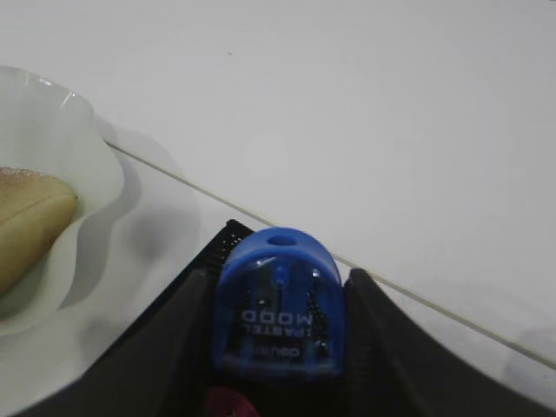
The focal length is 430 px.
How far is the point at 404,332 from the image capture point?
3.30 inches

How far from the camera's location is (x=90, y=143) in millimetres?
257

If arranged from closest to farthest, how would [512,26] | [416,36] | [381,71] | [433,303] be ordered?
[433,303] < [381,71] < [416,36] < [512,26]

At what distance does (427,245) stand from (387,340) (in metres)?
0.239

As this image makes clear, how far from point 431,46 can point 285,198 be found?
0.296 meters

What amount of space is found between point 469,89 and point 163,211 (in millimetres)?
335

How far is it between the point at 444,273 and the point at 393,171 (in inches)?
3.72

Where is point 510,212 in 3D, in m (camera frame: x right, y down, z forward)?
(0.180, 0.016, 0.336)

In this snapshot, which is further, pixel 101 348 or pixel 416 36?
pixel 416 36

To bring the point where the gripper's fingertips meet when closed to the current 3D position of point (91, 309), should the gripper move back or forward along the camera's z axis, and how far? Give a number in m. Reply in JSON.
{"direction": "forward", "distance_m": 0.122}

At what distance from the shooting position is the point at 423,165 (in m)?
0.359

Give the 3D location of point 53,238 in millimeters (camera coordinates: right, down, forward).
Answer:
(-125, 26, 237)

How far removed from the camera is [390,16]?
0.525 metres

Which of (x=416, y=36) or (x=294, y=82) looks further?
(x=416, y=36)

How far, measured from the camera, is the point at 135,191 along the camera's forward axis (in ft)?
0.989

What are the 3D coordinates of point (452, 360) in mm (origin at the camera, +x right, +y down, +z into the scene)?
(30, 29, 75)

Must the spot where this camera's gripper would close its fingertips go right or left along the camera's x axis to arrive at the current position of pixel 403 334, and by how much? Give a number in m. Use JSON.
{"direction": "right", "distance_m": 0.025}

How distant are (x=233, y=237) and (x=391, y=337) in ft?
0.289

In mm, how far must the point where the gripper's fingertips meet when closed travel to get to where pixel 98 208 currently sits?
142

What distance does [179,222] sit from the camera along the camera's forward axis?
0.949 ft

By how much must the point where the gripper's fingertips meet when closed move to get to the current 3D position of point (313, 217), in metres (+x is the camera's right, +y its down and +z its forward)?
(0.025, -0.007, 0.186)

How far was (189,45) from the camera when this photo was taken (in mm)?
429

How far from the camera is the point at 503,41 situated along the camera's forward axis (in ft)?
1.697

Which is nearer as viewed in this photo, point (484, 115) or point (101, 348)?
point (101, 348)

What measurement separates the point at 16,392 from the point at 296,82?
1.053 feet

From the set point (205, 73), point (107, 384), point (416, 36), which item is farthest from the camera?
point (416, 36)

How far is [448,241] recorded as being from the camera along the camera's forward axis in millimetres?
309
